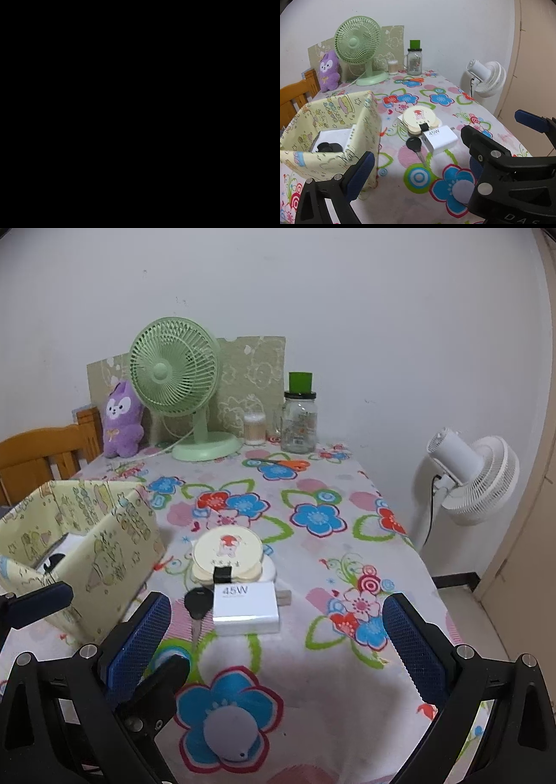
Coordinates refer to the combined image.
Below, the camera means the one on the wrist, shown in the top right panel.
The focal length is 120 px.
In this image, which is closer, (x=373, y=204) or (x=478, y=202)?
(x=478, y=202)

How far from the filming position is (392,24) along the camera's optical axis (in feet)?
1.673

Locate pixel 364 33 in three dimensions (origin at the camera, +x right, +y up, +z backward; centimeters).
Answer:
(-20.1, 29.7, -33.2)

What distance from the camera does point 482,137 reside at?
77mm

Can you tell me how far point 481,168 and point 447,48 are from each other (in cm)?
78.5

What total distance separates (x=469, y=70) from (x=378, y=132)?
2.258 feet

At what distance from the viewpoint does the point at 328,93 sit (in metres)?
0.459

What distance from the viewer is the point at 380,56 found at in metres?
0.598

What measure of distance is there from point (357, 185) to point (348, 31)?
0.491 m

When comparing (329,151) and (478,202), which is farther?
(329,151)

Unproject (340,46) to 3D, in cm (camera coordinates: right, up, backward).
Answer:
(-31.1, 27.0, -34.4)

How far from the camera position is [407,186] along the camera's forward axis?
15.9cm

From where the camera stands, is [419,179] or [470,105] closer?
[419,179]

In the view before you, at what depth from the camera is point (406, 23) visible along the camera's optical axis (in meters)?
0.527

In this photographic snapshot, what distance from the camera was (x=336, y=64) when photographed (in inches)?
18.42

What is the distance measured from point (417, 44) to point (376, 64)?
266mm

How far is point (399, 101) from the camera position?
36.9cm

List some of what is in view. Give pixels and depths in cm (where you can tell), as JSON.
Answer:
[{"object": "white floor fan", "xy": [487, 77], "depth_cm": 66.0}, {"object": "small grey disc", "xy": [463, 192], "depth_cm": 14.1}, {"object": "green-lidded glass jar", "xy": [414, 62]}, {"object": "black-headed key", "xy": [414, 145], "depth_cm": 22.5}, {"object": "wooden chair", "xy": [286, 104]}, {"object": "yellow fabric box", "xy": [324, 163], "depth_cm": 9.4}]
